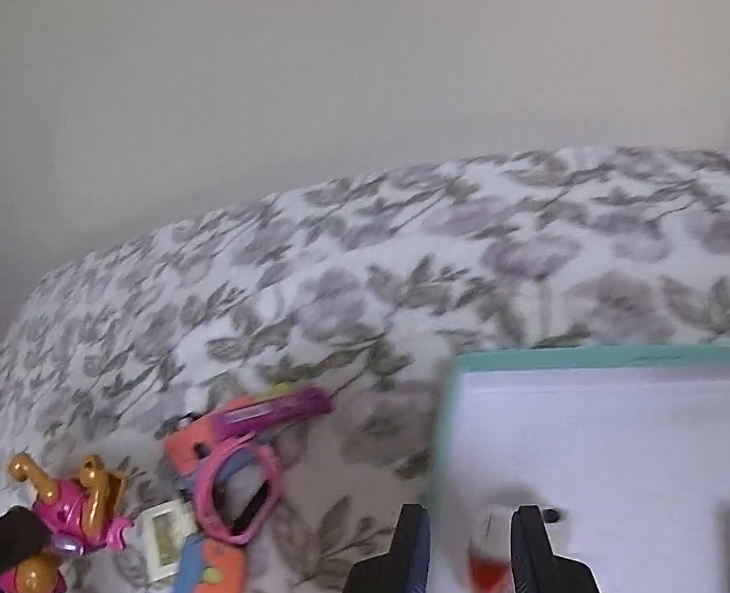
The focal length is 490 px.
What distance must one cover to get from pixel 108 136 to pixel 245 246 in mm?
299

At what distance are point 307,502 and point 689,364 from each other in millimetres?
236

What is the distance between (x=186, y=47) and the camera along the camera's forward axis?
48.0 centimetres

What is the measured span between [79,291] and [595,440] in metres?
0.710

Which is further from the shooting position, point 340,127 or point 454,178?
point 340,127

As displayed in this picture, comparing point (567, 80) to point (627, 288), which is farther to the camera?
point (567, 80)

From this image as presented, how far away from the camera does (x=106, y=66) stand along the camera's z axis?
0.512 meters

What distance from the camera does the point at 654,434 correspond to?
0.219 metres

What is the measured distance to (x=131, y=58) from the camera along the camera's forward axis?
0.500 m

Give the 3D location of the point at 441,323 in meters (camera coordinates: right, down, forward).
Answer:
(0.052, 0.018, 0.333)

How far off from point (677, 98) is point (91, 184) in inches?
29.50

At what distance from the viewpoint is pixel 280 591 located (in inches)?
9.51

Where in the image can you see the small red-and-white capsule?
(488, 554)

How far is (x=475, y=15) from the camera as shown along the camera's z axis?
1.275 feet

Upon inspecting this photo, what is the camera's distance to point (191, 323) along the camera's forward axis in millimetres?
459

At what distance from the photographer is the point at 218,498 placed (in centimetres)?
29.2

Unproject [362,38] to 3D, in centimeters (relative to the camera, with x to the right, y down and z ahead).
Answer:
(-1.4, -25.1, 43.4)

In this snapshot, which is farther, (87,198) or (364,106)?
(87,198)
